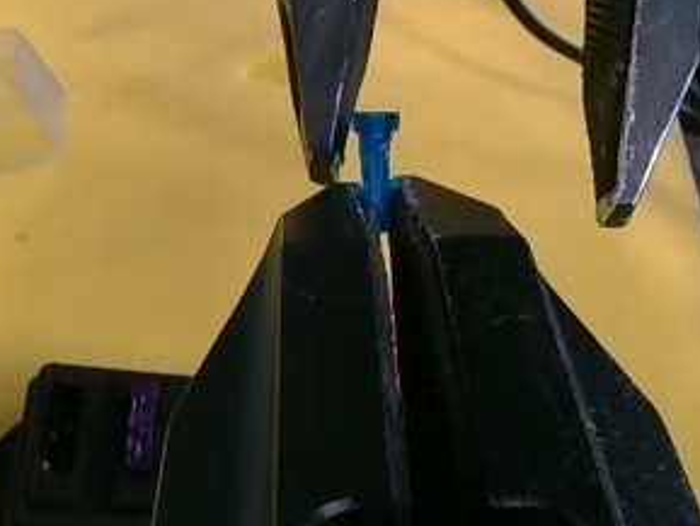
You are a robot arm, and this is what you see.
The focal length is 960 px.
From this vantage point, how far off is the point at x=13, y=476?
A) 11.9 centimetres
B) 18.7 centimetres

B) 18.7 centimetres

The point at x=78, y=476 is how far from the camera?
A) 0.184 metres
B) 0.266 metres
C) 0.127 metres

A) 0.184 metres

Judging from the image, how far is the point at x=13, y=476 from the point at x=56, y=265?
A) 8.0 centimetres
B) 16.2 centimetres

A) 8.0 centimetres

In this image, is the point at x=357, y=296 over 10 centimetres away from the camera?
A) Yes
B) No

B) No

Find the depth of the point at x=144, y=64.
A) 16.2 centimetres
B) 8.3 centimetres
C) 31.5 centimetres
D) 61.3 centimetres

C) 31.5 centimetres

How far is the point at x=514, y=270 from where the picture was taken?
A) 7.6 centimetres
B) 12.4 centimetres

A) 7.6 centimetres

